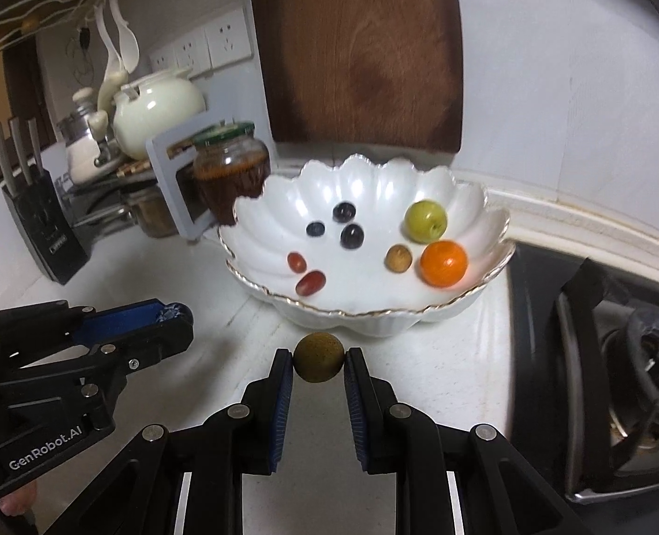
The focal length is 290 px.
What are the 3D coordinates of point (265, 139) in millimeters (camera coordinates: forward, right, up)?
(440, -104, 214)

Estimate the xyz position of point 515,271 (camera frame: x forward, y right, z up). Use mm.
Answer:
(272, 207, -2)

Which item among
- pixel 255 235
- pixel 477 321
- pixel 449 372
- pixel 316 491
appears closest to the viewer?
pixel 316 491

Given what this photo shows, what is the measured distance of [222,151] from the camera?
1.003 feet

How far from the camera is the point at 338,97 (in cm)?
32.5

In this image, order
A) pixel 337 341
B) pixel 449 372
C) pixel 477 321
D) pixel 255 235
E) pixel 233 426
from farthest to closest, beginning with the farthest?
pixel 255 235 → pixel 477 321 → pixel 449 372 → pixel 337 341 → pixel 233 426

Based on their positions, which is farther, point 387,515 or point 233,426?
point 387,515

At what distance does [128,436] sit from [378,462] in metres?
0.227

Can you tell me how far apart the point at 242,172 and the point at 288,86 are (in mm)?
145

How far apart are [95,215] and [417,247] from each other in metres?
0.553

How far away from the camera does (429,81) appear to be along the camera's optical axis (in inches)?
10.49

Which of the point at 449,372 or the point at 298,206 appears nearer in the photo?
the point at 449,372

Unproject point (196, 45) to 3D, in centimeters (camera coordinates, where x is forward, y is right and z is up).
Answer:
(34.5, -22.2, 38.8)

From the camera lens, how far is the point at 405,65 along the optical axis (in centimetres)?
26.5

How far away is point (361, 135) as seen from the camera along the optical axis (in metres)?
0.347

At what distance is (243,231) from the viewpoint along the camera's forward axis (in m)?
0.292

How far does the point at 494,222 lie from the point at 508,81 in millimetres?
190

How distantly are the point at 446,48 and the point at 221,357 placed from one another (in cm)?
39.4

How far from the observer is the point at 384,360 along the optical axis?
21.7 cm

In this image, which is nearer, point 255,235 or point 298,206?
point 255,235

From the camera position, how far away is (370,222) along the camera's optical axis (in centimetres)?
35.7

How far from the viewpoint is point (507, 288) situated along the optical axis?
0.258 meters

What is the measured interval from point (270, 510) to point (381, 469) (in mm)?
128
